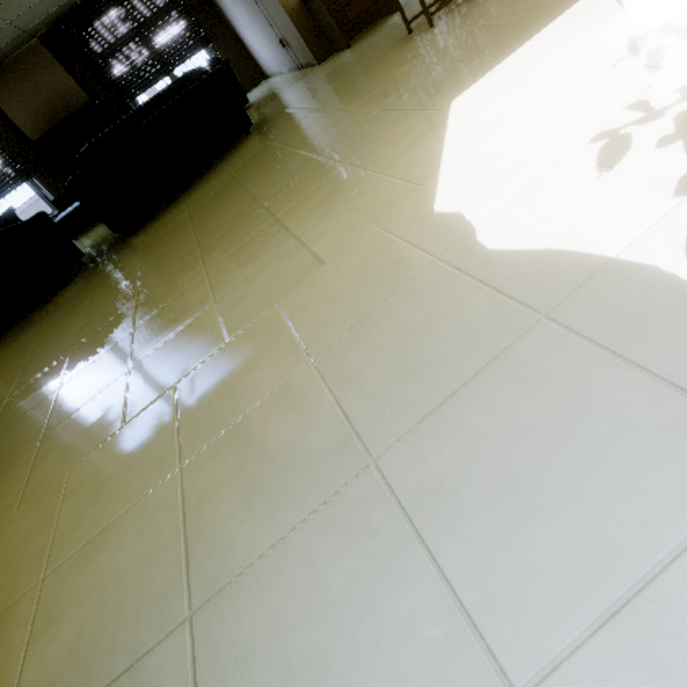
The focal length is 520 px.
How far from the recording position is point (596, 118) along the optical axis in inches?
64.3

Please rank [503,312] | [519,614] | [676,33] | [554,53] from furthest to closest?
[554,53] → [676,33] → [503,312] → [519,614]

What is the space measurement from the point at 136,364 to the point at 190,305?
0.38m

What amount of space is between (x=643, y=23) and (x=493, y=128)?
0.71 metres

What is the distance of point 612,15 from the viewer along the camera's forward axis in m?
2.19

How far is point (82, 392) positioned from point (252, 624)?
1972 mm

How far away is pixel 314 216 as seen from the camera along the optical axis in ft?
8.40

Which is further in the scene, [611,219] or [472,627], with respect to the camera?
[611,219]

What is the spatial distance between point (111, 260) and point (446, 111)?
3.67 metres

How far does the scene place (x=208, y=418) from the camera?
1.73 m

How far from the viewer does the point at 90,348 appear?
125 inches

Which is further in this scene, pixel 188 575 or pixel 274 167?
pixel 274 167

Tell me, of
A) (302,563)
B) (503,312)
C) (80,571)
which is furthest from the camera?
(80,571)

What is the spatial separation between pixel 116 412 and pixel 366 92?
10.1ft

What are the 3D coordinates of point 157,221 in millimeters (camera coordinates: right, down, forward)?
(-1822, -1227, 5164)

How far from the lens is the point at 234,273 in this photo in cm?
264

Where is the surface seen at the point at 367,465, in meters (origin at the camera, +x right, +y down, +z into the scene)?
(0.06, 0.26, 1.16)

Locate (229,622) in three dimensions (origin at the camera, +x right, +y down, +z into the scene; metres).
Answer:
(-0.22, 0.55, 1.09)

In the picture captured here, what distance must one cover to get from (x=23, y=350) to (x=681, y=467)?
182 inches

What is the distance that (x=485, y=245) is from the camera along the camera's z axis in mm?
1492

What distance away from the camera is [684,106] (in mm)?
1393

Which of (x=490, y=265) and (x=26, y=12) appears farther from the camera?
(x=26, y=12)

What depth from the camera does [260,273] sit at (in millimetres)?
2418
